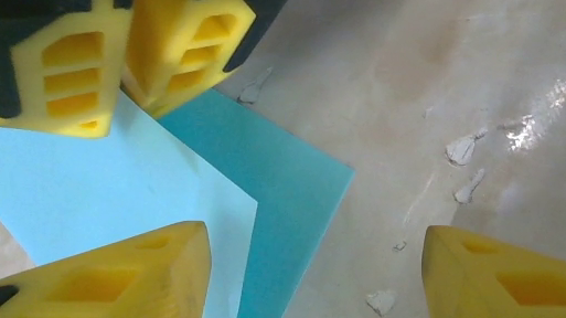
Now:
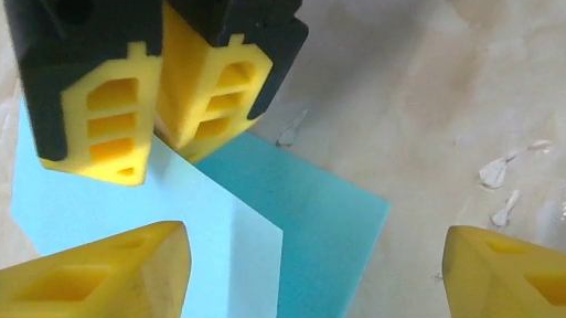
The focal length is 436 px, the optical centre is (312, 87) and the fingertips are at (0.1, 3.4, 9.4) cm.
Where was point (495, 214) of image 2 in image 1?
[459, 191]
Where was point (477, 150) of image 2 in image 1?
[446, 125]
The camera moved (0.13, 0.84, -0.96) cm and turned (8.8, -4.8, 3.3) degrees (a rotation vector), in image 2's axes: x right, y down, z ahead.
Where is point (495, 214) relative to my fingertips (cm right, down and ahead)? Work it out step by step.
Match in image 1: (459, 191)
Lens distortion: small
Without the rotation = (459, 191) rotated by (-8.8, 4.8, -3.3) degrees = (518, 259)
Parallax in y = 259 - 214 = 45 px
Pixels from centre = 259 - 87 = 172 px
Depth = (focal length · move down - pixels from centre · move ahead) / parallax = (436 · 0.84 - 172 · (-0.96)) / 45 = (366.24 - (-165.12)) / 45 = 531.36 / 45 = 11.8 cm
Right of the camera = (x - centre x) · depth / focal length = (495 - 312) · 11.8 / 436 = 5.0 cm
Down from the camera = (y - centre y) · depth / focal length = (214 - 87) · 11.8 / 436 = 3.4 cm
From the fingertips = (right, down, depth) - fingertips = (5.0, 3.4, 11.8) - (0.1, 3.4, 9.4) = (4.9, 0.0, 2.4) cm
Between the fingers? no
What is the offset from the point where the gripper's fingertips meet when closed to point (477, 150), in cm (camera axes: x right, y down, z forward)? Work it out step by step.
Match in image 1: (446, 125)
Lens distortion: small
Without the rotation = (446, 125) rotated by (-8.8, 4.8, -3.3) degrees = (495, 187)
Parallax in y = 187 - 150 = 37 px
Pixels from centre = 187 - 87 = 100 px
Depth = (focal length · move down - pixels from centre · move ahead) / parallax = (436 · 0.84 - 100 · (-0.96)) / 37 = (366.24 - (-96)) / 37 = 462.24 / 37 = 12.5 cm
Right of the camera = (x - centre x) · depth / focal length = (477 - 312) · 12.5 / 436 = 4.7 cm
Down from the camera = (y - centre y) · depth / focal length = (150 - 87) · 12.5 / 436 = 1.8 cm
From the fingertips = (right, down, depth) - fingertips = (4.7, 1.8, 12.5) - (0.1, 3.4, 9.4) = (4.6, -1.6, 3.1) cm
Between the fingers? no
